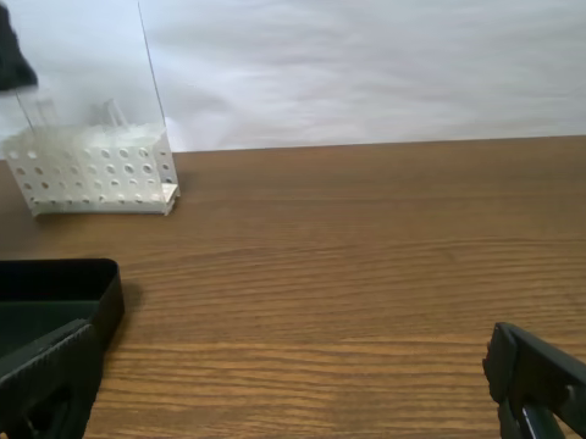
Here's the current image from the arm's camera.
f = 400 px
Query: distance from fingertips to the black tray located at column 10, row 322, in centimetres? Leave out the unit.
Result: 34.5
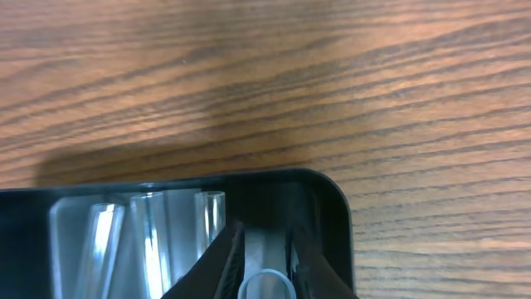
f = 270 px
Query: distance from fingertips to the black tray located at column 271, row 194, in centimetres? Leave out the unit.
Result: 5.9
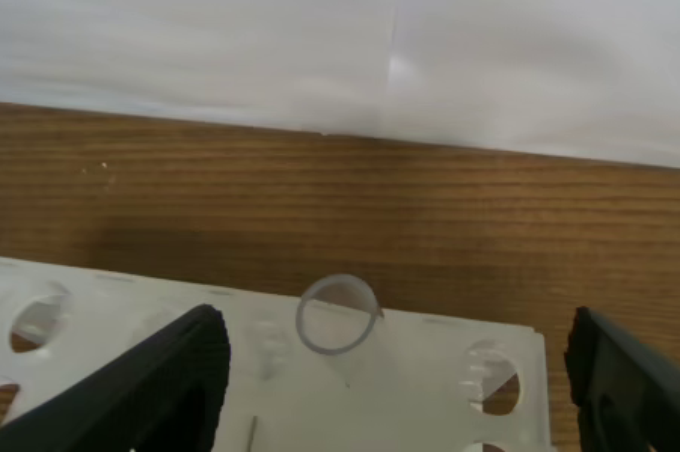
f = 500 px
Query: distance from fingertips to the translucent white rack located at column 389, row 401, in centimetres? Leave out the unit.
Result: 3.7
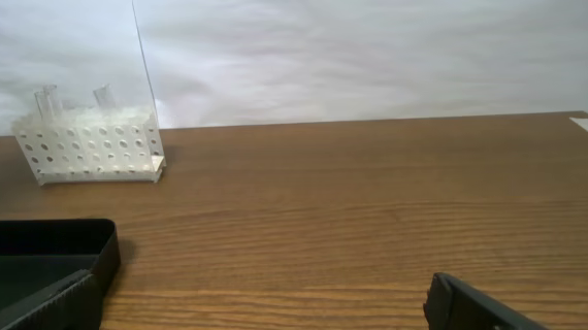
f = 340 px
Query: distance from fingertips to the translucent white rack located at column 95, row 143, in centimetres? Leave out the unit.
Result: 42.8
